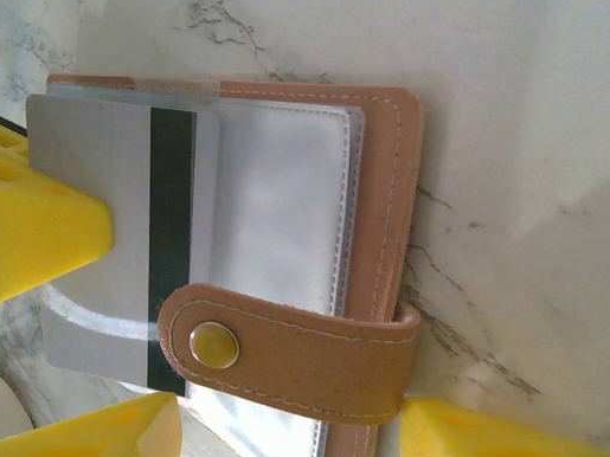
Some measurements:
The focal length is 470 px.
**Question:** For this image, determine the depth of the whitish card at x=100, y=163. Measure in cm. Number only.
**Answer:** 12.4

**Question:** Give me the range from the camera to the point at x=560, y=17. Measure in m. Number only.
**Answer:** 0.072

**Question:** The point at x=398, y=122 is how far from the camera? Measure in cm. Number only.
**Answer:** 8.8

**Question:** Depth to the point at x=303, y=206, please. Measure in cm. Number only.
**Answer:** 10.2

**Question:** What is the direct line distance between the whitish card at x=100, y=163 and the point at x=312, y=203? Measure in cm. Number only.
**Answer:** 6.3

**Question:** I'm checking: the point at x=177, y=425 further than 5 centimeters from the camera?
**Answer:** yep

